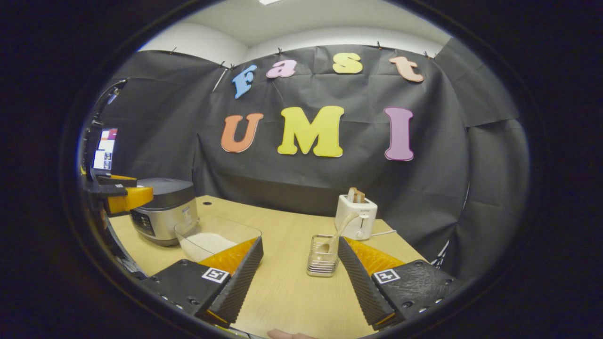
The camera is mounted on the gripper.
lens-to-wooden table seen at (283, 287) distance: 27.5 centimeters.
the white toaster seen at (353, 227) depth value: 51.7 centimeters.
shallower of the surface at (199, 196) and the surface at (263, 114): The surface at (263, 114).
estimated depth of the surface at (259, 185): 89.1 centimeters.
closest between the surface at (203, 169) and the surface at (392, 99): The surface at (392, 99).
